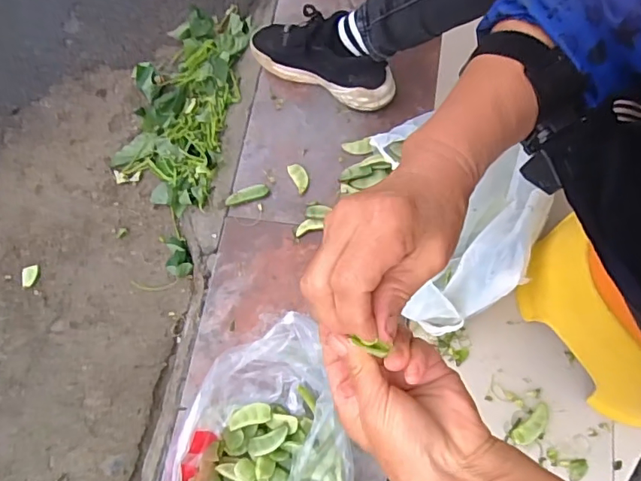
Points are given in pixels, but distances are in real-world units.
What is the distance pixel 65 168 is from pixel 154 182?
178 millimetres

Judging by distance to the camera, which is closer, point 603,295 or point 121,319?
point 603,295

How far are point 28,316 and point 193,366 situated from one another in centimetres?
33.7

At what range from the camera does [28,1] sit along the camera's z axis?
1.085 meters

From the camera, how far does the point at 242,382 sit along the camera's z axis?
668 millimetres

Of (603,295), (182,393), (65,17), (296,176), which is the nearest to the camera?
(603,295)

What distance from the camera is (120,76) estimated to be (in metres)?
1.017

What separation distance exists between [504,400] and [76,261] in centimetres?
72.5

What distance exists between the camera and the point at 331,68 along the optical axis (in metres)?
0.778

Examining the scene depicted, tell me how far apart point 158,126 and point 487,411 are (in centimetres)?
72.9

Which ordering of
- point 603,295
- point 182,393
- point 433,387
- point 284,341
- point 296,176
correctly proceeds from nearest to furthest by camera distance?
point 433,387 < point 603,295 < point 284,341 < point 182,393 < point 296,176

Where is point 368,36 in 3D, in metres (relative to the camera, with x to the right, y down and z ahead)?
(0.068, -0.286, 0.701)

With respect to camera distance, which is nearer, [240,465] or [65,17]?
[240,465]

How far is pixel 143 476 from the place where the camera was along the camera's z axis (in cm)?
73.7

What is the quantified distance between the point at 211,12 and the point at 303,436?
0.890 metres

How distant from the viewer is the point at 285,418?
646mm

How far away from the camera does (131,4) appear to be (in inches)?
42.10

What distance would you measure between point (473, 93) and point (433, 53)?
1.836ft

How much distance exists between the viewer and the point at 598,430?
0.616 metres

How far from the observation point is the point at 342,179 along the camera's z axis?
78.6 centimetres

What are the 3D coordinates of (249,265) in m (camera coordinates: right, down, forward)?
(-0.106, 0.038, 0.768)

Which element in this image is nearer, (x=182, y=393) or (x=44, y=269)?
(x=182, y=393)

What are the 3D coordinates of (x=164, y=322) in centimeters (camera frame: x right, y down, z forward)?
(-25.5, 13.5, 84.0)
